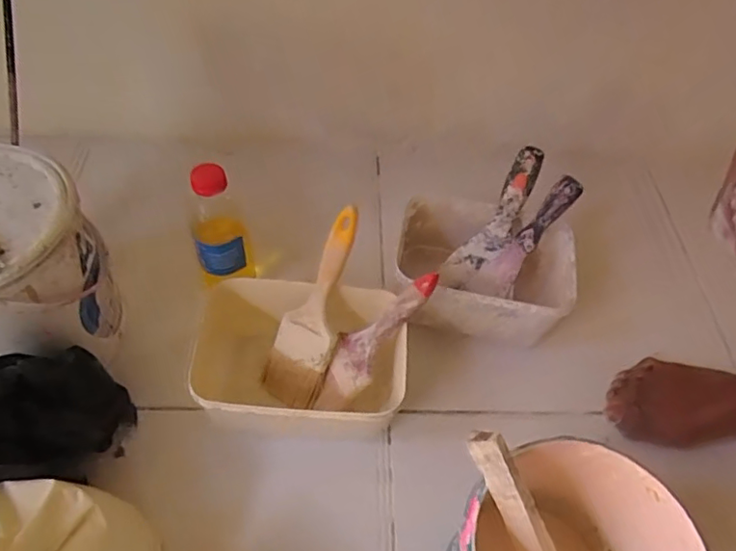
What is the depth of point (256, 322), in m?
0.523
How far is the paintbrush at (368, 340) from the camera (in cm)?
55.7
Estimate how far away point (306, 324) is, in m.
0.556
